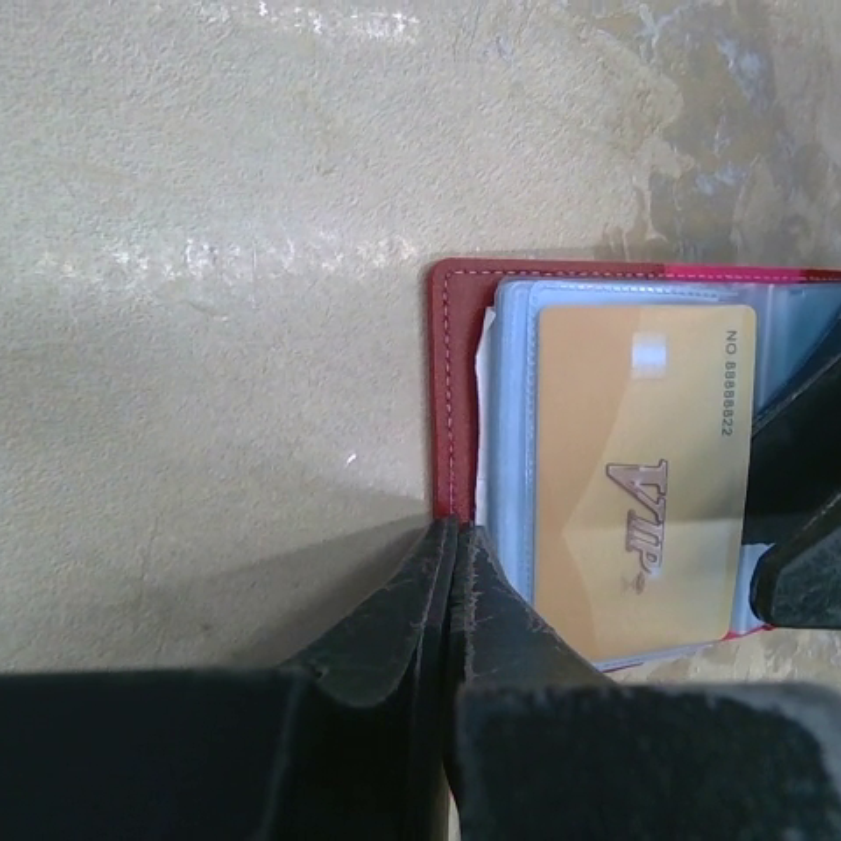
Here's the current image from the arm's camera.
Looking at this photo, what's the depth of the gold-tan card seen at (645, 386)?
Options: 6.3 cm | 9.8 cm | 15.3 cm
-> 15.3 cm
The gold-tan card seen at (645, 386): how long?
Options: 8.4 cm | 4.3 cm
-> 8.4 cm
